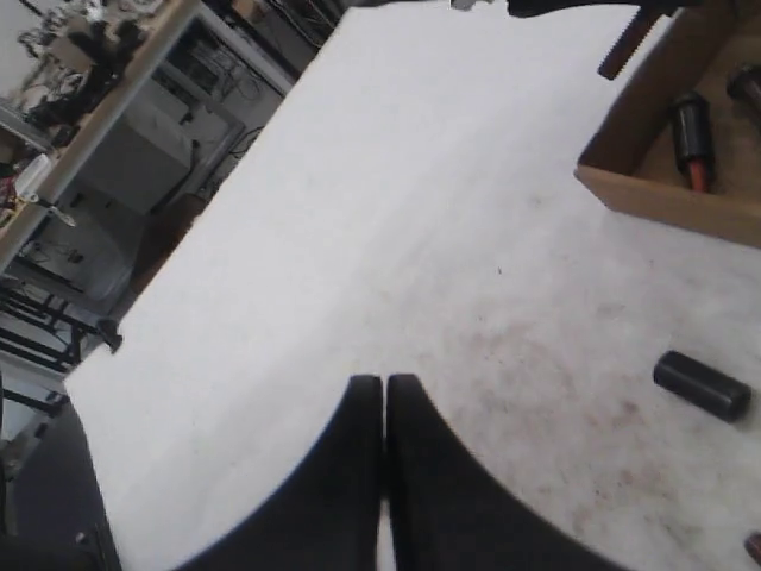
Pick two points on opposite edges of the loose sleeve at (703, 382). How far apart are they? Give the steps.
Actual span ≈ 1.7 cm
Edges: (693, 404), (711, 368)
Apparent span = √((711 - 693)² + (404 - 368)²) = 40 px
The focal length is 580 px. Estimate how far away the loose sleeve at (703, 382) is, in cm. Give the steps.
Depth = focal length · actual span / apparent span = 580 · 1.7 / 40 = 24.6 cm
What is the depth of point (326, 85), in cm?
68.2
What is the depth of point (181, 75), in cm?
271.8
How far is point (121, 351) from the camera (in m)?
0.674
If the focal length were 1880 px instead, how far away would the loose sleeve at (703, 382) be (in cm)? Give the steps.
Depth = focal length · actual span / apparent span = 1880 · 1.7 / 40 = 79.9 cm
